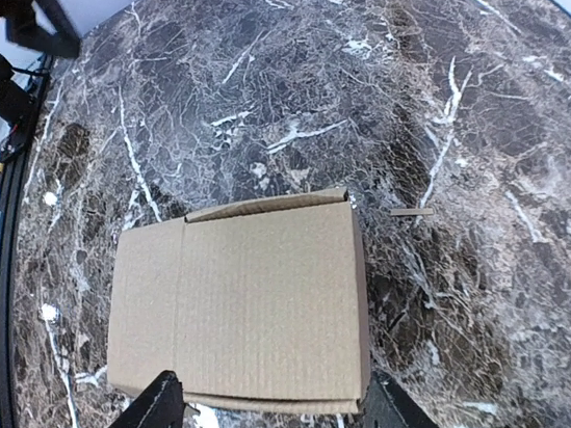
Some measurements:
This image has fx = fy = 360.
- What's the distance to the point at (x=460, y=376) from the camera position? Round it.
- About 7 inches.
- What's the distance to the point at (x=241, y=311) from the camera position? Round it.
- About 7 inches.
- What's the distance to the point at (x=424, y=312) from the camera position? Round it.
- About 8 inches.
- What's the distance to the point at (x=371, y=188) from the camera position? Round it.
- About 10 inches.
